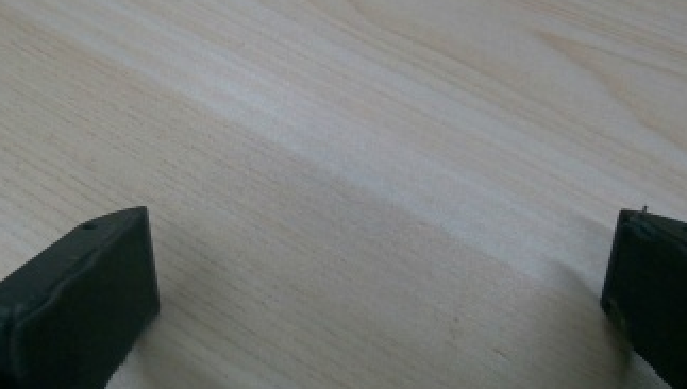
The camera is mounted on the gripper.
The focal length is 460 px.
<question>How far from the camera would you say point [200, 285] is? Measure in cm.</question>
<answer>10.0 centimetres.</answer>
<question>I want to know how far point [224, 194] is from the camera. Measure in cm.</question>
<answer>11.0 centimetres.</answer>
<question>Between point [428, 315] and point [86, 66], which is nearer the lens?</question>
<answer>Point [428, 315].</answer>
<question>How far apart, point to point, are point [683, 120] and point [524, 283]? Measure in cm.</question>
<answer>6.6 centimetres.</answer>
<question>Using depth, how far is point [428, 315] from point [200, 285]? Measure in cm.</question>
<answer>4.9 centimetres.</answer>
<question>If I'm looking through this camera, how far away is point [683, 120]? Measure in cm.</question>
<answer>12.1 centimetres.</answer>
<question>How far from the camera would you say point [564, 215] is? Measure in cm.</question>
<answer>10.8 centimetres.</answer>
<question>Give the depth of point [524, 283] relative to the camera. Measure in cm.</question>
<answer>10.1 centimetres.</answer>
